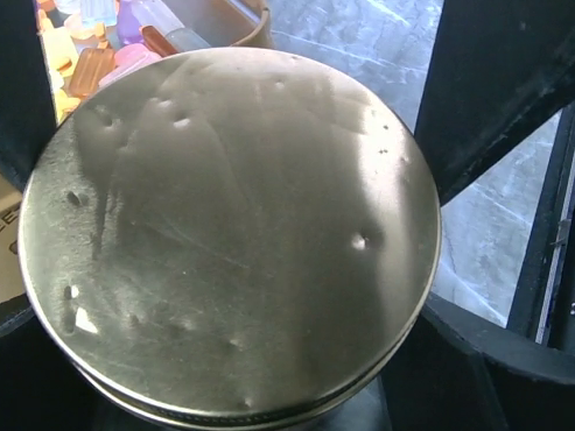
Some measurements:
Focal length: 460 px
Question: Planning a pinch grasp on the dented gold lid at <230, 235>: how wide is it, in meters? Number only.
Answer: 0.076

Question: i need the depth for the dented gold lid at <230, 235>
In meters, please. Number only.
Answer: 0.082

